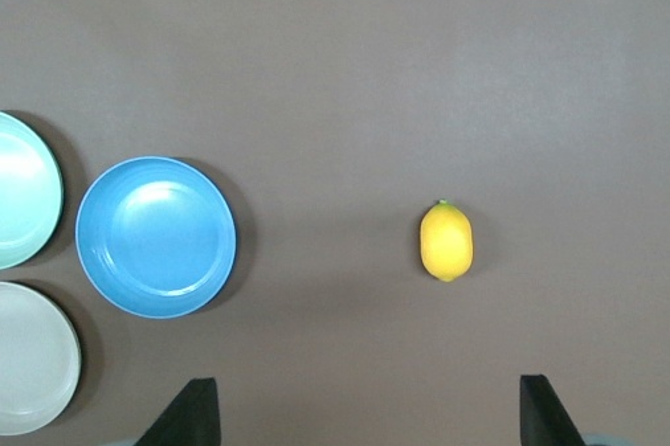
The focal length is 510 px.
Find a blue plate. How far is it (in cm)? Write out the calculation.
Pixel: (155, 233)
Opposite edges: (155, 156), (155, 316)
Size in pixels = 316 - 156 = 160 px
Actual size ≈ 19.5 cm
Depth = focal length * actual size / size in pixels = 510 * 19.5 / 160 = 62.2 cm
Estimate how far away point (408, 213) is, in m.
0.619
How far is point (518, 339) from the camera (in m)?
0.624
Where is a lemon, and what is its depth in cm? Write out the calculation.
Pixel: (446, 228)
Opposite edges: (446, 201), (446, 281)
Size in pixels = 281 - 201 = 80 px
Actual size ≈ 8.9 cm
Depth = focal length * actual size / size in pixels = 510 * 8.9 / 80 = 56.7 cm
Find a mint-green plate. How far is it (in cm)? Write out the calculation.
Pixel: (20, 181)
Opposite edges: (19, 121), (19, 262)
Size in pixels = 262 - 121 = 141 px
Actual size ≈ 17.2 cm
Depth = focal length * actual size / size in pixels = 510 * 17.2 / 141 = 62.2 cm
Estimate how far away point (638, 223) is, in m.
0.605
